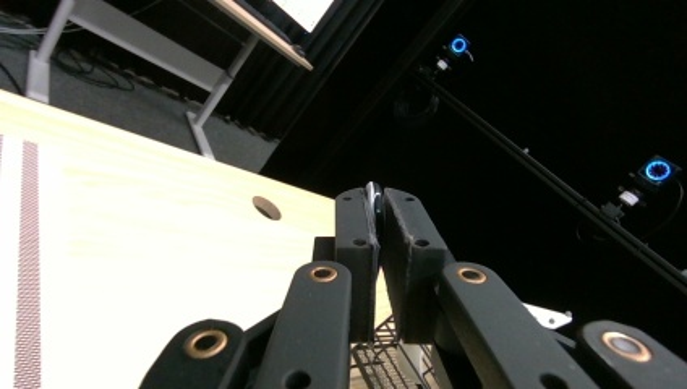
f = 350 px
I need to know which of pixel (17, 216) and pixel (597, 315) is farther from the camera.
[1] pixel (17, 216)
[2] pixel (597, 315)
2
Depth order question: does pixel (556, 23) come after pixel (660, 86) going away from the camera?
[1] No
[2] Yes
2
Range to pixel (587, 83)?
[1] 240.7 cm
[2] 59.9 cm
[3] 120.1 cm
3
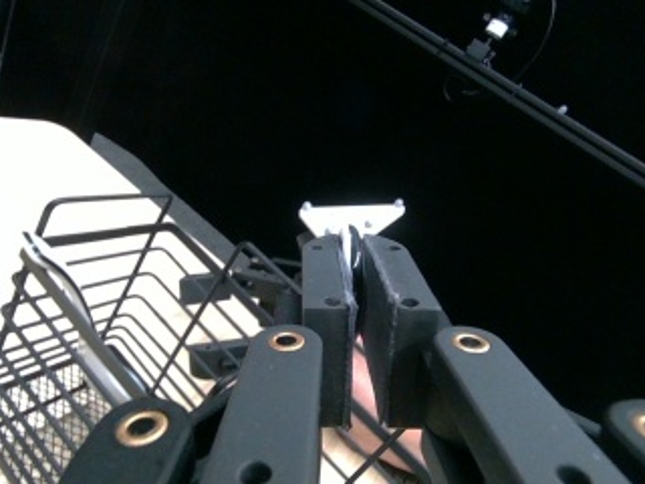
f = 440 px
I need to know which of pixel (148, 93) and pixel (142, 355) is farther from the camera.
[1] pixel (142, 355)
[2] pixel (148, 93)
2
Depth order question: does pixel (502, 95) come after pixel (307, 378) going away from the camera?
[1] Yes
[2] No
1
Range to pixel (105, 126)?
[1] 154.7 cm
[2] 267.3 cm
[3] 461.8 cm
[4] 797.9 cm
1
